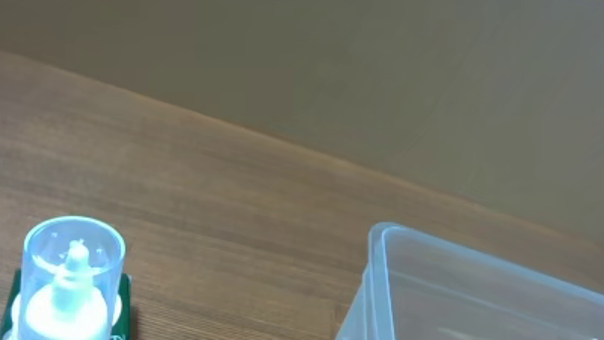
[request] What's the range from the camera to the point at (x=376, y=339) in cm? Tell me briefly.
[reply] The camera is 22.3 cm from the point at (x=376, y=339).
[request] From where this photo was taken, how far away is the point at (x=376, y=248) in cm? Tell me briefly.
[reply] Its depth is about 28.5 cm.
[request] Between the point at (x=274, y=186) and the point at (x=603, y=124), what's closest to the camera? Tell me briefly.
[reply] The closer one is the point at (x=274, y=186).
[request] Estimate how far from the lens the point at (x=221, y=301) is. Give it in cm. Tell me briefly.
[reply] The point at (x=221, y=301) sits about 34.3 cm away.
[request] What distance is the point at (x=59, y=209) from the camera at in cm? Tell me briefly.
[reply] Estimated at 37.1 cm.
[request] How far is the point at (x=565, y=12) from me, looking through this camera in cm? Tell me briefly.
[reply] Maybe 54.5 cm.
[request] Could you work out the distance between the point at (x=221, y=301) and the point at (x=565, y=12) in cm? Tell me briefly.
[reply] Estimated: 47.9 cm.
